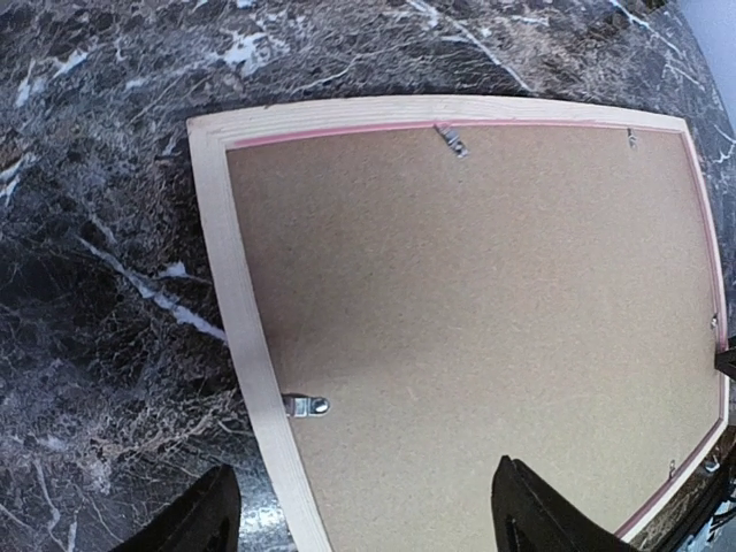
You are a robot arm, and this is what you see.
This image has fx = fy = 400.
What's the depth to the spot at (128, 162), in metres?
Approximately 0.149 metres.
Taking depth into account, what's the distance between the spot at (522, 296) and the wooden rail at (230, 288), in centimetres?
Around 14.3 centimetres, point to point.
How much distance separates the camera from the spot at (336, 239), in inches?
Maybe 6.6 inches.
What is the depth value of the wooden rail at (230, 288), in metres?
Estimated at 0.148 metres.
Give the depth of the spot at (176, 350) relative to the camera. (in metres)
0.150 metres from the camera.
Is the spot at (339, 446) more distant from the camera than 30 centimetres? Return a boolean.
false
